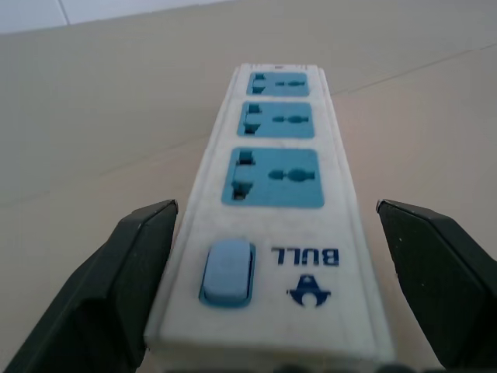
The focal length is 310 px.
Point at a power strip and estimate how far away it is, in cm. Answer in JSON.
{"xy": [311, 315], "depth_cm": 6.6}
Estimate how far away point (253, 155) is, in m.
0.111
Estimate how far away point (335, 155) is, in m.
0.111
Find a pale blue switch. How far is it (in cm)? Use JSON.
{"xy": [227, 285], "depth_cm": 7.0}
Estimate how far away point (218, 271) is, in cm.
7.2
